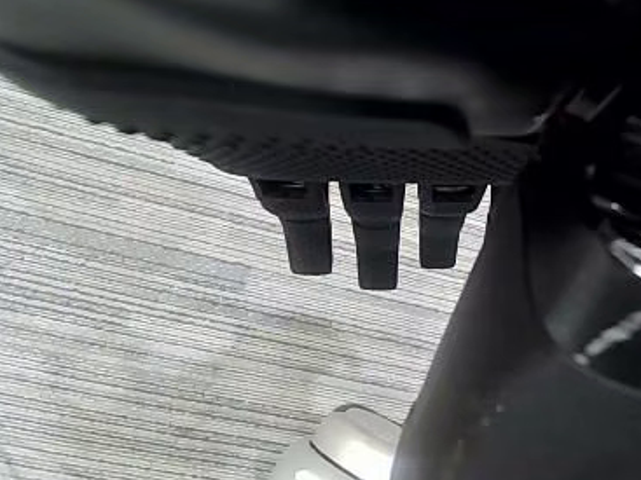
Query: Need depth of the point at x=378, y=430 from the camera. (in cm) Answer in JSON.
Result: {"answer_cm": 27.3}
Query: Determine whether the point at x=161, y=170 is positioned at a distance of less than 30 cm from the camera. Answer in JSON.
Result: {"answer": false}
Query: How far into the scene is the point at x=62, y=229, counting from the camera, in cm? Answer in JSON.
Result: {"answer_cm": 56.1}
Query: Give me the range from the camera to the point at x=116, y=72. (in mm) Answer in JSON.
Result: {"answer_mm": 62}
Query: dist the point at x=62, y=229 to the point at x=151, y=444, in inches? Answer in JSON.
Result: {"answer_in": 8.6}
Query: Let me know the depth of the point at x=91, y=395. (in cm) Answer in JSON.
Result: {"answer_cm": 51.7}
